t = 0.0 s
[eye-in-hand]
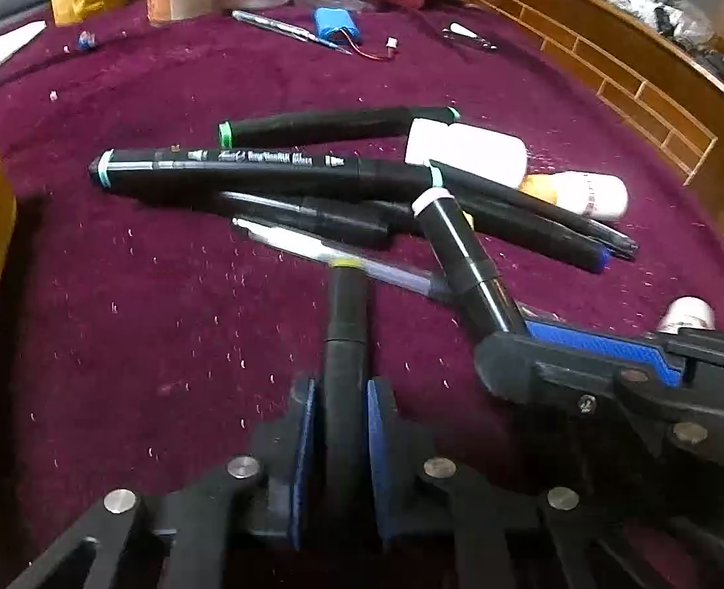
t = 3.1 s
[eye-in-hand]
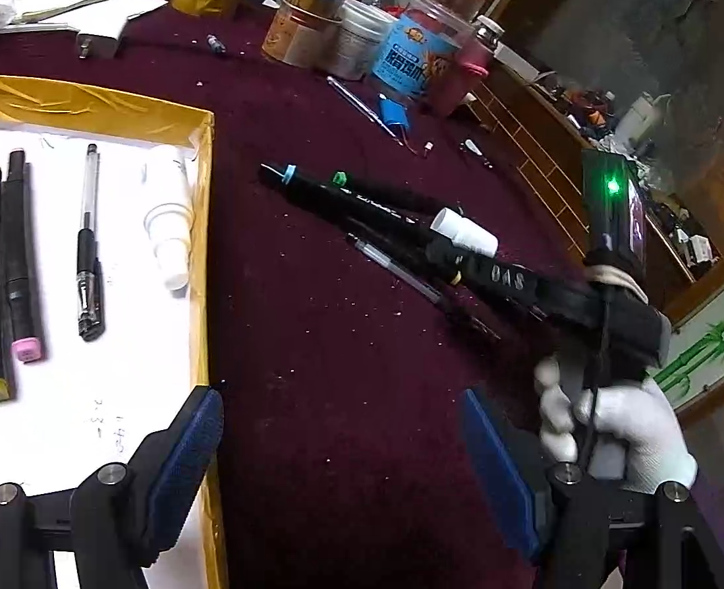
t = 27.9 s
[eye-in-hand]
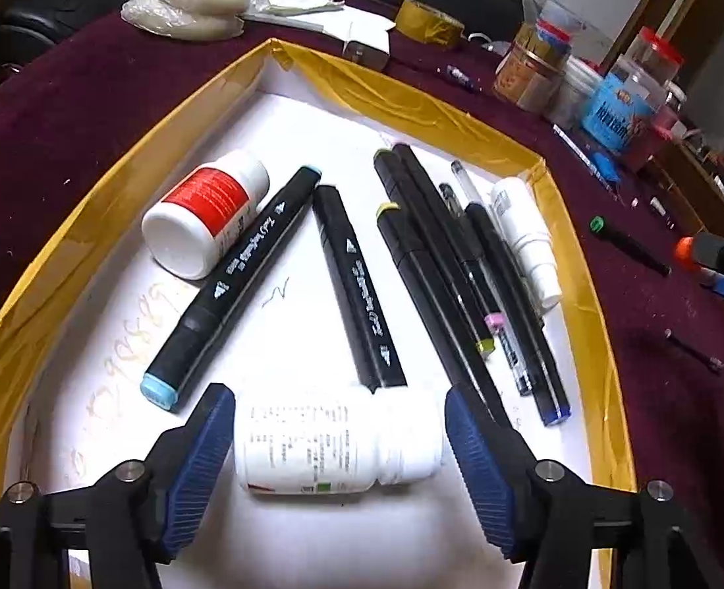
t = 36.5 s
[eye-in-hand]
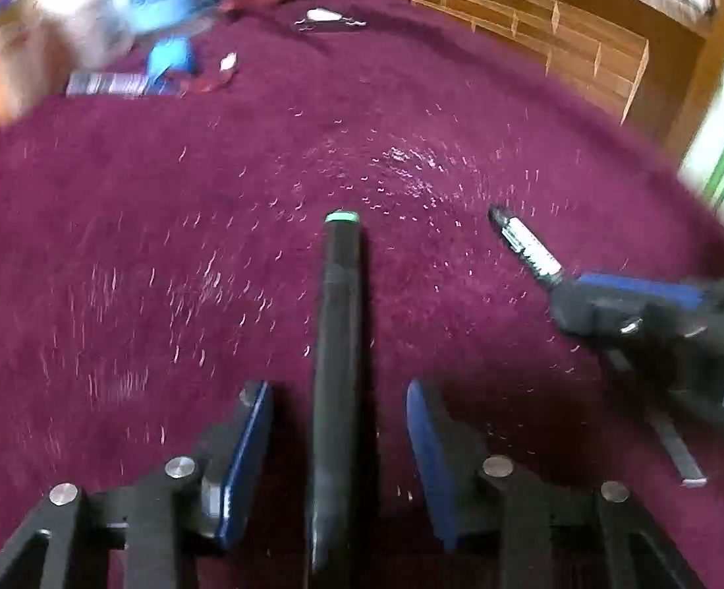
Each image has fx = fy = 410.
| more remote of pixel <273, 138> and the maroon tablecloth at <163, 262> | Pixel <273, 138>. |
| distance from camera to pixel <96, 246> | 14.8 cm. |
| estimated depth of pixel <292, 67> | 26.3 cm. |
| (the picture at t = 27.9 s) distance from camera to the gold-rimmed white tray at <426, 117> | 27.2 cm. |
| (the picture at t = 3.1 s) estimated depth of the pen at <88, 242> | 17.5 cm. |
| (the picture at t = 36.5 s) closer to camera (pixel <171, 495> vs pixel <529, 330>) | Pixel <171, 495>. |
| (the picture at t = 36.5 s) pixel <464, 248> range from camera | 18.3 cm. |
